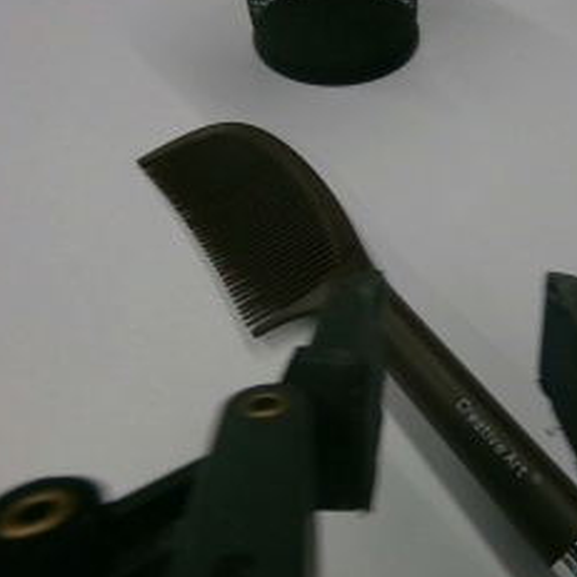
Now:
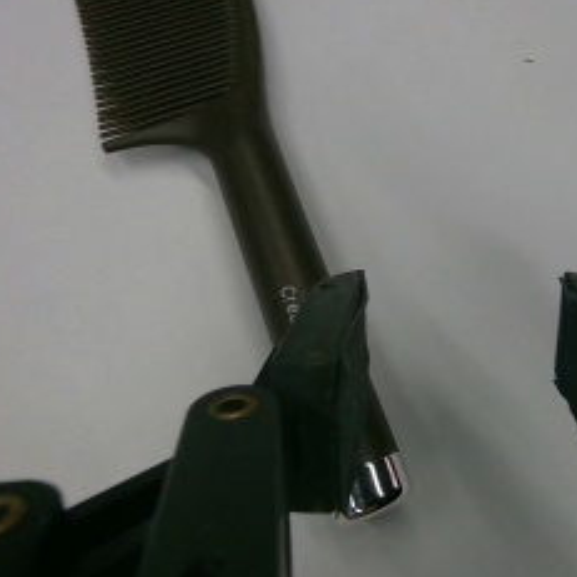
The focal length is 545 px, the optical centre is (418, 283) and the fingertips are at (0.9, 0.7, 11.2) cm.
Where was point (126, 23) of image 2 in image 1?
[240, 229]
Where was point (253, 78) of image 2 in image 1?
[356, 247]
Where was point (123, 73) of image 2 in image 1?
[254, 267]
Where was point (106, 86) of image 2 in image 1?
[242, 281]
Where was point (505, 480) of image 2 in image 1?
out of view
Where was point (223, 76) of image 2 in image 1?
[331, 251]
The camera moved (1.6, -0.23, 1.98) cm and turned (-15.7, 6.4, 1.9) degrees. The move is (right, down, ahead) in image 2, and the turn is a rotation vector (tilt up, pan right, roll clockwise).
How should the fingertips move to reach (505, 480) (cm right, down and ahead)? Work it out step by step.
Same point in image 1: out of view, so can't triangulate
Estimated depth ≈ 13.7 cm
Right of the camera = (x − centre x) × depth / focal length = (505 − 418) × 13.7 / 545 = 2.2 cm
Down from the camera = (y − centre y) × depth / focal length = (480 − 283) × 13.7 / 545 = 5.0 cm
From the fingertips = (right, down, depth) − fingertips = (2.2, 5.0, 13.7) − (0.9, 0.7, 11.2) = (1.3, 4.3, 2.5) cm
Between the fingers? no
